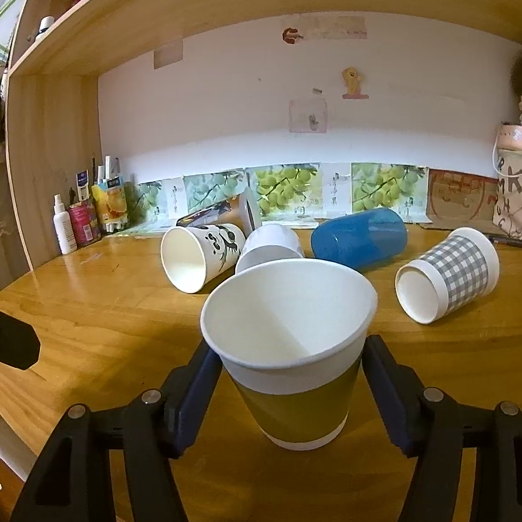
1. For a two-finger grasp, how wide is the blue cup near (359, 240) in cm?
The blue cup near (359, 240) measures 6.1 cm across.
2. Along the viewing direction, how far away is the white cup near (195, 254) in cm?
In camera coordinates, the white cup near (195, 254) has a depth of 27.1 cm.
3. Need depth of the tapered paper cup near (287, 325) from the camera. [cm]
In this image, the depth of the tapered paper cup near (287, 325) is roughly 13.4 cm.
